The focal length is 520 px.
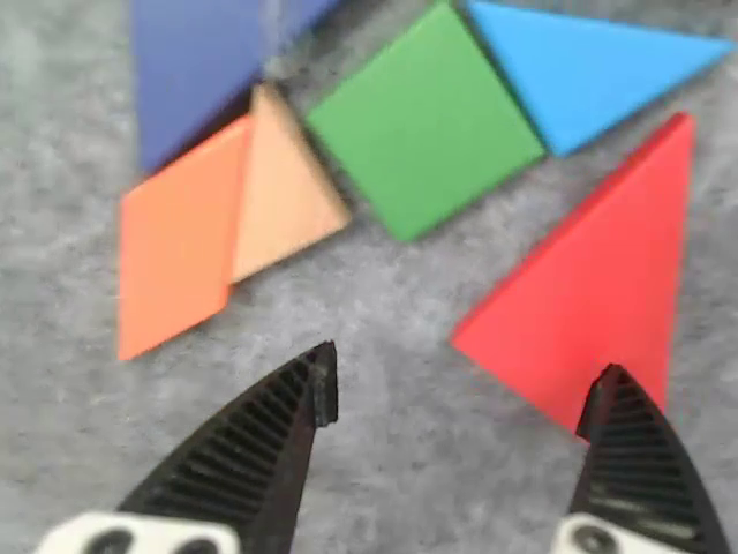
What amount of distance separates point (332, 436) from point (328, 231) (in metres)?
0.07

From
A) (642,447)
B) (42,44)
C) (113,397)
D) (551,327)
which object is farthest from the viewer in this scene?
(113,397)

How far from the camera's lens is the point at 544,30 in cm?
10.2

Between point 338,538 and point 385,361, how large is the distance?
79 mm

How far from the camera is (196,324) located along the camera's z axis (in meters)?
0.15

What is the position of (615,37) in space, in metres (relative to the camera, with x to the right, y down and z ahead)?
(0.049, -0.045, 0.102)

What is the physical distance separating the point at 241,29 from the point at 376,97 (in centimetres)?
3.0

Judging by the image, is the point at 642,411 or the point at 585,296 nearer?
the point at 642,411

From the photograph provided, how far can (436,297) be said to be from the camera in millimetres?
140

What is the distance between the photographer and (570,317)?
13.4 cm

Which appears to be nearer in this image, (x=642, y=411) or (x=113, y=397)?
(x=642, y=411)

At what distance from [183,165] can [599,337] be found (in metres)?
0.11

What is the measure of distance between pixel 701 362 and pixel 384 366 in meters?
0.09

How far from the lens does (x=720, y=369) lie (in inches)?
5.76

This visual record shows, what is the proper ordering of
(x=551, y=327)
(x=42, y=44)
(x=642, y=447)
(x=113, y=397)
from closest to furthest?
(x=642, y=447)
(x=42, y=44)
(x=551, y=327)
(x=113, y=397)

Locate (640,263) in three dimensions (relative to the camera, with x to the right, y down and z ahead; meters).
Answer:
(0.066, -0.002, 0.126)

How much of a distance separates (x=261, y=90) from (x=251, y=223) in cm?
3.0

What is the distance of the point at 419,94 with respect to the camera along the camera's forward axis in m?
0.11

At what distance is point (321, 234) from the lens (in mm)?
126

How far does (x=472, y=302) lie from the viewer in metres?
0.14

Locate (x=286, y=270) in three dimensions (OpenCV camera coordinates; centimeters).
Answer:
(-2.0, 0.0, 13.9)

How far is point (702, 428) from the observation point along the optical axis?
15.7 centimetres

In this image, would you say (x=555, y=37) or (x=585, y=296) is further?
(x=585, y=296)
